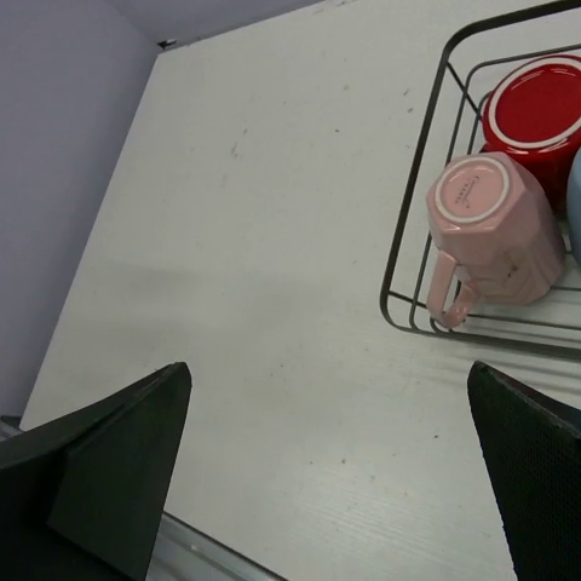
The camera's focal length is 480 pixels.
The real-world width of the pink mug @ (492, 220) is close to 0.076 m.
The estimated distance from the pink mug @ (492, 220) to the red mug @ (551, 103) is 0.103 m.
